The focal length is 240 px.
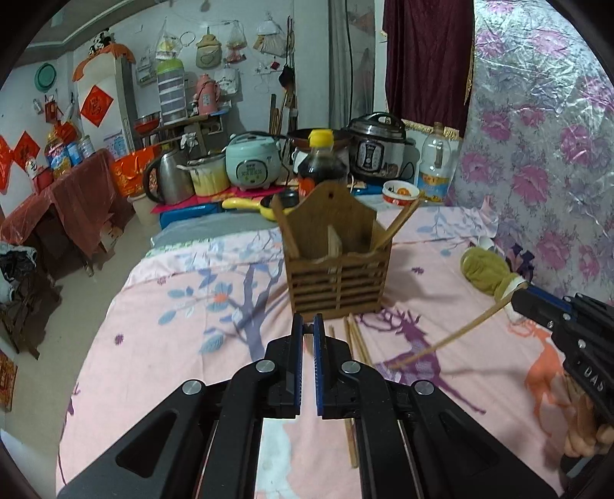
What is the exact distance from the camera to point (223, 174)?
0.850 m

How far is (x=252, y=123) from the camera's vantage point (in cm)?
200.7

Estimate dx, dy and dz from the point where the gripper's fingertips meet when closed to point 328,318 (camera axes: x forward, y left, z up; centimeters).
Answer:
(23.2, -3.2, -5.4)

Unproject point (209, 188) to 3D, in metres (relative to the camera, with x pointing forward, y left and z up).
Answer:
(0.857, 0.396, 0.292)

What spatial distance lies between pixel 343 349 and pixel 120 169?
210.6cm

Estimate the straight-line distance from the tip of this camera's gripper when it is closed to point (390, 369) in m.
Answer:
0.220

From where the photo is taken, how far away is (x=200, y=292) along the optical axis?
0.422 m

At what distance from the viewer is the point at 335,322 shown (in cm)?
36.0

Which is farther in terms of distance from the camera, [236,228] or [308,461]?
[236,228]

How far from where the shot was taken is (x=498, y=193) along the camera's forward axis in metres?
0.513

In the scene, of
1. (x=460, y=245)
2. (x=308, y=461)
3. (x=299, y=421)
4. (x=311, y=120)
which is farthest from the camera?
(x=311, y=120)

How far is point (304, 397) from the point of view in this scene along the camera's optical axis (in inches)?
10.19

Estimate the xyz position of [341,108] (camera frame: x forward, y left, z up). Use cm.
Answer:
(188.4, -31.3, 144.4)

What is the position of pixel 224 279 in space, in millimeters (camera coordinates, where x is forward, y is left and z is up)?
(453, 168, -36)

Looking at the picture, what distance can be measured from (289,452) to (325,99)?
2.365 m

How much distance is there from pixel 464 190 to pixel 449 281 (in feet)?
1.435

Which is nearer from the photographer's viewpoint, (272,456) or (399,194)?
(272,456)

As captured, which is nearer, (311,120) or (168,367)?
(168,367)

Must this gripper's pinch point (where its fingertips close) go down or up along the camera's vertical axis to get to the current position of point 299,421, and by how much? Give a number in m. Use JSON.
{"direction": "down", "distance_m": 0.154}

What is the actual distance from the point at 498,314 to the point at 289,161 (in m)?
0.909

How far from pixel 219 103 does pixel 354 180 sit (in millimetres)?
1625

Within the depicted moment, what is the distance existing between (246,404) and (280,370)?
2.2cm

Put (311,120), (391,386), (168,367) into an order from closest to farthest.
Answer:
1. (391,386)
2. (168,367)
3. (311,120)

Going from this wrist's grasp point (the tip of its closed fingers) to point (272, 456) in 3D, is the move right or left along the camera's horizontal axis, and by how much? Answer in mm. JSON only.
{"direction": "left", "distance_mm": 40}

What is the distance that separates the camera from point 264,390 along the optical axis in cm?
7.2

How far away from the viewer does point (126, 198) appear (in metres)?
1.482

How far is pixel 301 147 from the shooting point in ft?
2.591
